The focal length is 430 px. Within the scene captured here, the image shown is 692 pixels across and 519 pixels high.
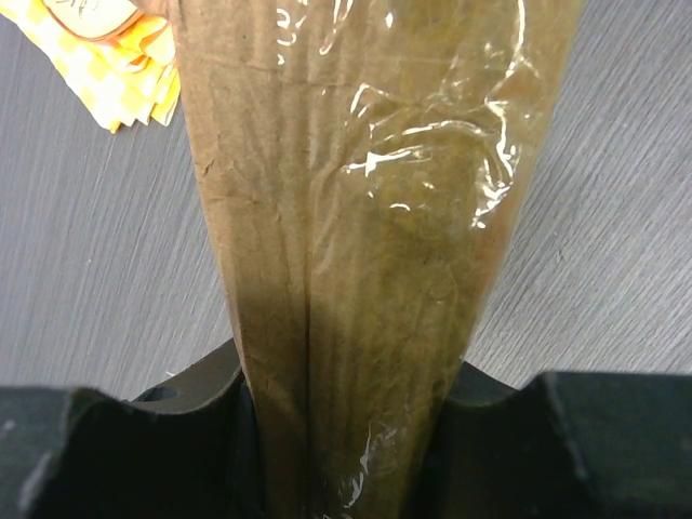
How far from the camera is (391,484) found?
81mm

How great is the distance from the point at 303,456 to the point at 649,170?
0.771 feet

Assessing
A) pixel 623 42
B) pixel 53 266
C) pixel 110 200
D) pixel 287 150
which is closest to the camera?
pixel 287 150

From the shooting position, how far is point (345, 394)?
0.076 m

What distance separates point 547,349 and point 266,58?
24.9cm

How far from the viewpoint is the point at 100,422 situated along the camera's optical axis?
3.9 cm

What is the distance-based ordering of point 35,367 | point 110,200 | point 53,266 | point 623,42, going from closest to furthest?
point 623,42, point 110,200, point 53,266, point 35,367

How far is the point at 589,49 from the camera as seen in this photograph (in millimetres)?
227

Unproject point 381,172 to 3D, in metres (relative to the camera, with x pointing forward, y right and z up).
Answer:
(0.062, 0.005, 0.013)

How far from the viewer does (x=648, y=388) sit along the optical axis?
35 millimetres

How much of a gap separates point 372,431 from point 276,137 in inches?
2.11

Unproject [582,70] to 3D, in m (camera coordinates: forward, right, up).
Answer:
(0.230, 0.129, 0.105)

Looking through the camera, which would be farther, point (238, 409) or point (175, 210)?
point (175, 210)

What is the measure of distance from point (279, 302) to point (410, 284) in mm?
22

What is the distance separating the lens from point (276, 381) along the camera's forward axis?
0.254ft

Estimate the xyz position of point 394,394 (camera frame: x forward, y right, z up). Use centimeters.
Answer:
(7.4, 0.8, -2.3)

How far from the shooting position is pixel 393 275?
0.223 ft

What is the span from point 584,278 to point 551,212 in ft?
0.137

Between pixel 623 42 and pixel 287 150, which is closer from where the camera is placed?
pixel 287 150

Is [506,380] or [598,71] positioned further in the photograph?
[506,380]

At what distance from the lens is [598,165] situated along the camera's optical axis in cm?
23.2

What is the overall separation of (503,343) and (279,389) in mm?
218

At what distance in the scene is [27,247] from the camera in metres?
0.466
